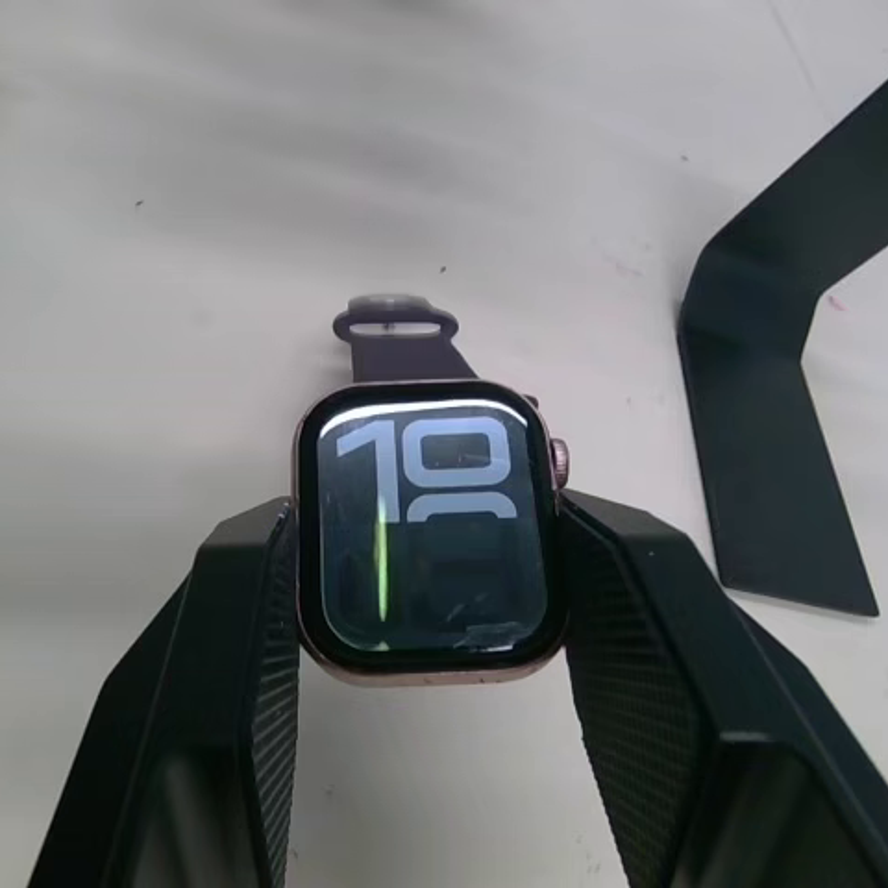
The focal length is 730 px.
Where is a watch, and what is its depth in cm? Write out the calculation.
Position in the image: (430, 470)
Edge pixels: (295, 490), (561, 490)
Apparent size = 561 - 295 = 266 px
True size ≈ 3.5 cm
Depth = focal length · true size / apparent size = 730 · 3.5 / 266 = 9.6 cm
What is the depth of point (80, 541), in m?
0.153
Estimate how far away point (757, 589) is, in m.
0.204
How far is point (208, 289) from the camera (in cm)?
19.4
